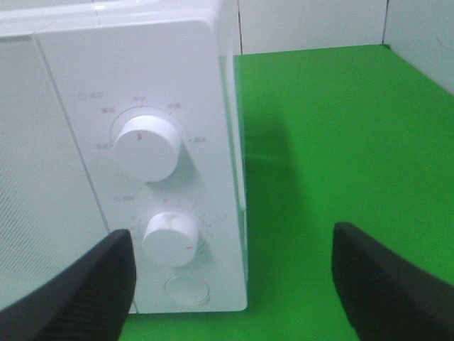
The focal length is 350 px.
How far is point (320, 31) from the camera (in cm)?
82.0
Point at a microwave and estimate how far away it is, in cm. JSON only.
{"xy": [120, 127], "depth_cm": 20.4}
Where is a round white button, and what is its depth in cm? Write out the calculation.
Pixel: (147, 145)
Opposite edges: (119, 133), (177, 162)
Size in the image = sqrt((177 - 119)^2 + (162 - 133)^2) = 65 px
Physical size: about 3.5 cm
Depth = focal length * physical size / size in the image = 350 * 3.5 / 65 = 18.8 cm
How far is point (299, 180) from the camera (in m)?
0.447
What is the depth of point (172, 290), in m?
0.278
